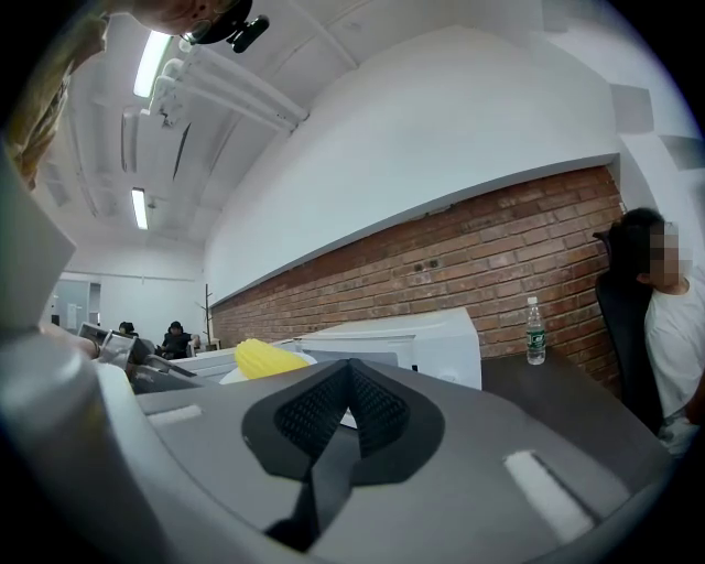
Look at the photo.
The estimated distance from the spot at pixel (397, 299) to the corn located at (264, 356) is 67.7 centimetres.
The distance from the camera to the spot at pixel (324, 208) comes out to 91.2 centimetres.
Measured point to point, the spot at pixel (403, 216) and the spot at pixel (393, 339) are 57.6 centimetres apart.
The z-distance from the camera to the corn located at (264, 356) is 19.0 centimetres.
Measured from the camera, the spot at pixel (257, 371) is 18.0 centimetres away.
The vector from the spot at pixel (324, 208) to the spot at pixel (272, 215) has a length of 62.7 centimetres.
